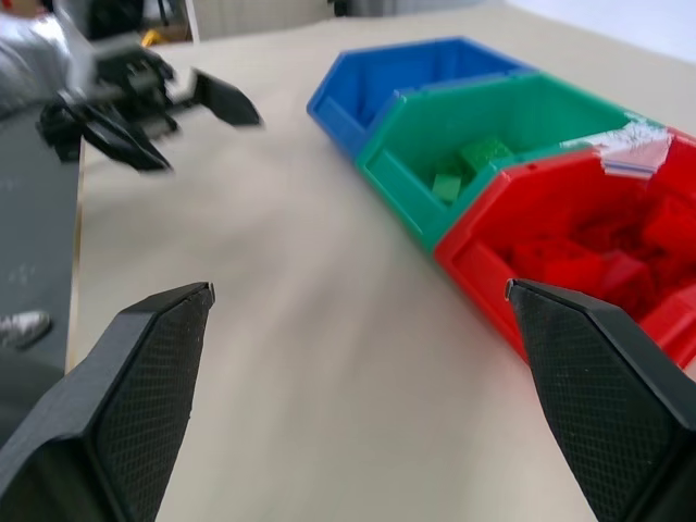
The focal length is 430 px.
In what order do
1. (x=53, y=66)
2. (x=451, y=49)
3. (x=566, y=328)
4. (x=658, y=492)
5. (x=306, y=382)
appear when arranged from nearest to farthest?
(x=658, y=492), (x=566, y=328), (x=306, y=382), (x=53, y=66), (x=451, y=49)

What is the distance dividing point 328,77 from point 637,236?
0.966 feet

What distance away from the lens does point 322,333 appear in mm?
257

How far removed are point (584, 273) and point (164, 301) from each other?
231mm

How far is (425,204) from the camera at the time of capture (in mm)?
284

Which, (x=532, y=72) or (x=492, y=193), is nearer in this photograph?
(x=492, y=193)

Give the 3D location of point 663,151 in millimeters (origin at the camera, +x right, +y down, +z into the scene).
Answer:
(217, -72, 286)

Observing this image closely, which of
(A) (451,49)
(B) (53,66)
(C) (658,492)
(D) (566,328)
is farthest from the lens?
(A) (451,49)

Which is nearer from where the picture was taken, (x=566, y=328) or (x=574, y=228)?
(x=566, y=328)

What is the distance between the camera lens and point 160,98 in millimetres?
310

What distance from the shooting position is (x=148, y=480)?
66 mm

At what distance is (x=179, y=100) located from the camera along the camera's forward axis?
0.326 metres

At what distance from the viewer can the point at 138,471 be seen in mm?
63

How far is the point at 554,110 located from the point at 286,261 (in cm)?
25.2

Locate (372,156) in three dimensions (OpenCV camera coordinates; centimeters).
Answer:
(2.5, -8.1, 33.7)

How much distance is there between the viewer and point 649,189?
29.0 centimetres

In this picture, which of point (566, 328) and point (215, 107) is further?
point (215, 107)

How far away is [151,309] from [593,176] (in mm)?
281

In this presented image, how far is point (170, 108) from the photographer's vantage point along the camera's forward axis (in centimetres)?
32.1

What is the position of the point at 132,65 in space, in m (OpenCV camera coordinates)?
(-0.139, -0.129, 0.285)

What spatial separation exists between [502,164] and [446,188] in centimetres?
6.6

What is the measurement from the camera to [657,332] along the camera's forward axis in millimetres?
183
